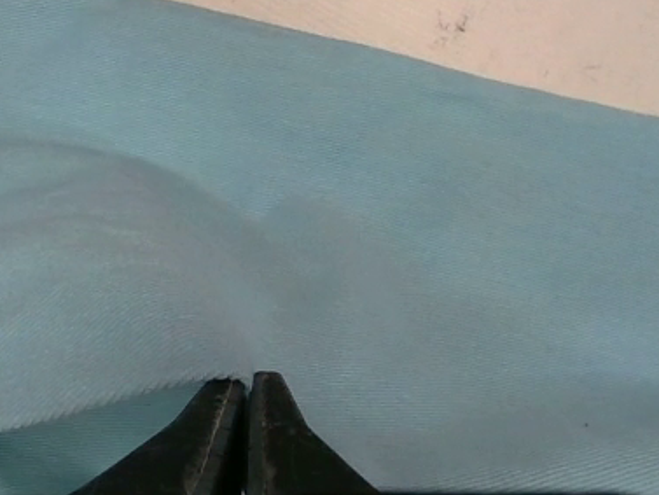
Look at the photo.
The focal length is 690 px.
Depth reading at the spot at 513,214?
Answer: 293 mm
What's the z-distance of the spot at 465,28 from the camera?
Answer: 305 mm
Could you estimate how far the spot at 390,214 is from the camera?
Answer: 282 mm
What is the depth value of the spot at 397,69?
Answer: 296 mm
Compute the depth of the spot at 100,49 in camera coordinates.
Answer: 276 mm
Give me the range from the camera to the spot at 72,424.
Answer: 213 mm
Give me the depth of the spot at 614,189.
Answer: 304 mm
